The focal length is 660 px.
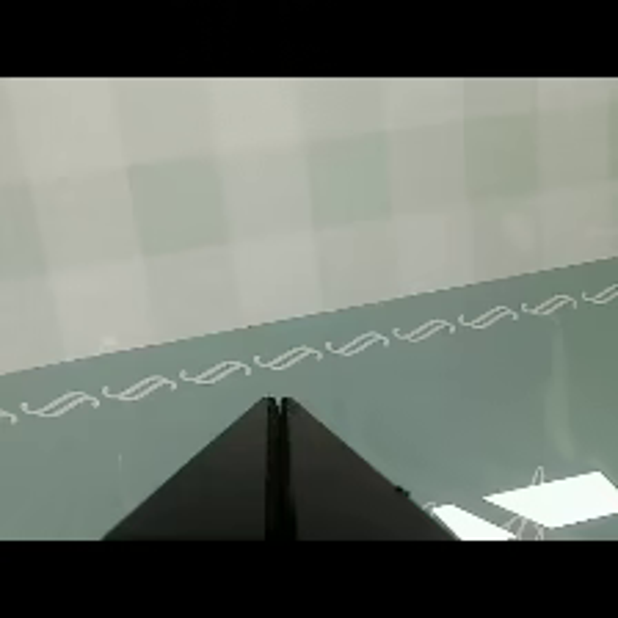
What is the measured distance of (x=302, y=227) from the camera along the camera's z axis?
11.82 inches

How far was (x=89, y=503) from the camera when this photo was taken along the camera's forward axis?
0.984ft

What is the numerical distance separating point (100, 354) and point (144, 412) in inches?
1.30

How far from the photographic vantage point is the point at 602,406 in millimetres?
360

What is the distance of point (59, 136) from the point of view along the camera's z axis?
0.269 metres

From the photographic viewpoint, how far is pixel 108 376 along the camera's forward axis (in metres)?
0.292

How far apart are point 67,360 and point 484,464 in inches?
7.82

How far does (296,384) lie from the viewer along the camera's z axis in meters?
0.314

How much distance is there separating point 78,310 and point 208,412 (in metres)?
0.074

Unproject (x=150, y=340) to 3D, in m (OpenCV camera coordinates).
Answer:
(-0.061, 0.009, 0.293)

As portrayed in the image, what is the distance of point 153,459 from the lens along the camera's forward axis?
11.96 inches

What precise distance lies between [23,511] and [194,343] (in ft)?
0.349

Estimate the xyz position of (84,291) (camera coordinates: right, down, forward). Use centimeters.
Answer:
(-8.7, -1.2, 28.3)

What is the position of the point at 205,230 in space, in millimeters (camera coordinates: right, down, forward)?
(-36, -39, 290)

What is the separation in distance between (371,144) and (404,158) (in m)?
0.017

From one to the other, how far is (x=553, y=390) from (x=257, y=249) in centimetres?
17.6

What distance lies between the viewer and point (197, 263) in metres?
0.292

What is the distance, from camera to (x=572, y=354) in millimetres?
349
